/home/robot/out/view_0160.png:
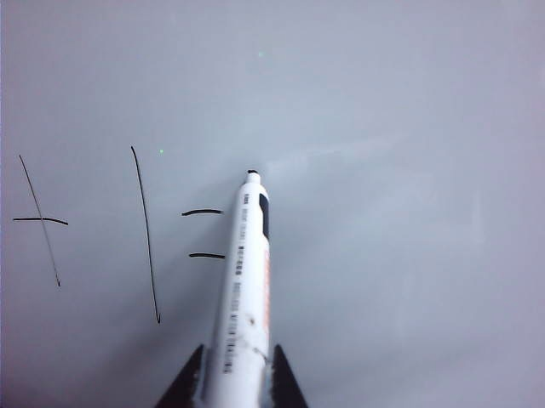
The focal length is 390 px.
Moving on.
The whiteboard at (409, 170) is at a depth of 6.3 inches.
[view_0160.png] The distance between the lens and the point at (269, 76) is 6.6 inches.
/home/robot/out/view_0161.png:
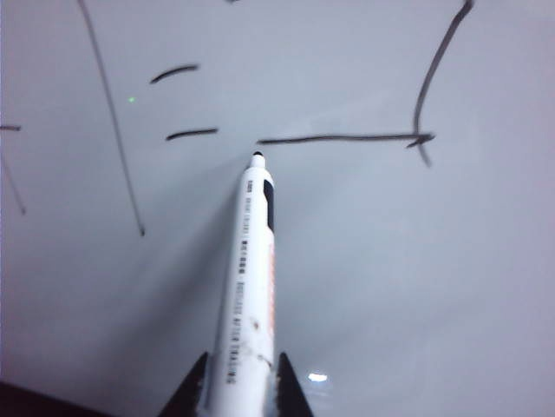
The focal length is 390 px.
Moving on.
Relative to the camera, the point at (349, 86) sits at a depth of 6.2 inches.
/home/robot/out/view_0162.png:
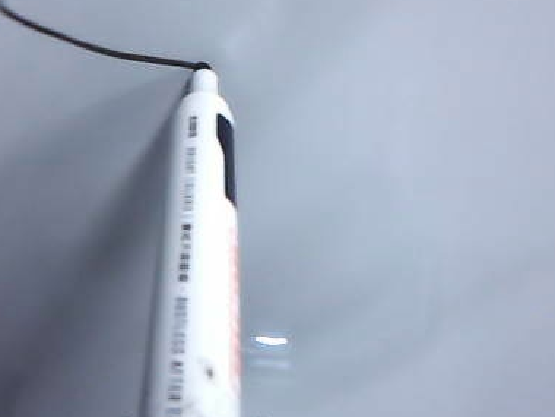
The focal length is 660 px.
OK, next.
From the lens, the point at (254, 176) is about 7.5 inches away.
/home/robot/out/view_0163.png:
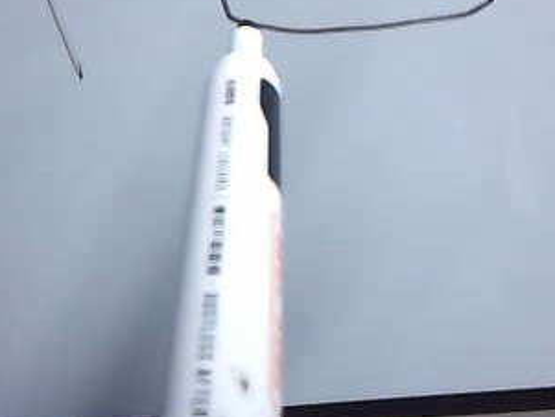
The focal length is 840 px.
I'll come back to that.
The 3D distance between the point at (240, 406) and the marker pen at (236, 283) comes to 0.8 inches.
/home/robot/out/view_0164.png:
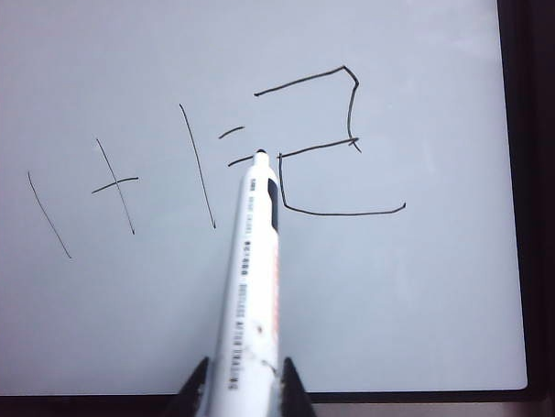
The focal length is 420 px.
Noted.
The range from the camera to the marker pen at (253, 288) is 4.3 inches.
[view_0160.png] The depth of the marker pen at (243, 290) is 4.4 inches.
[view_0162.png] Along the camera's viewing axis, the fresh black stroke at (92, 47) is 6.8 inches out.
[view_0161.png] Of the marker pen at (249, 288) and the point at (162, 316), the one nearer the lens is the marker pen at (249, 288).
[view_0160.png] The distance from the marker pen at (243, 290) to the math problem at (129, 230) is 6.0 inches.
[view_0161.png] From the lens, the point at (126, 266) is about 10.2 inches away.
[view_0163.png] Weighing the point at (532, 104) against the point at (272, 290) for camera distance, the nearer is the point at (272, 290).
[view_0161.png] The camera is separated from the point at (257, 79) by 6.6 inches.
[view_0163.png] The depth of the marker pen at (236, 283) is 4.5 inches.
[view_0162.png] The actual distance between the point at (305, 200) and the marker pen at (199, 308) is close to 3.6 inches.
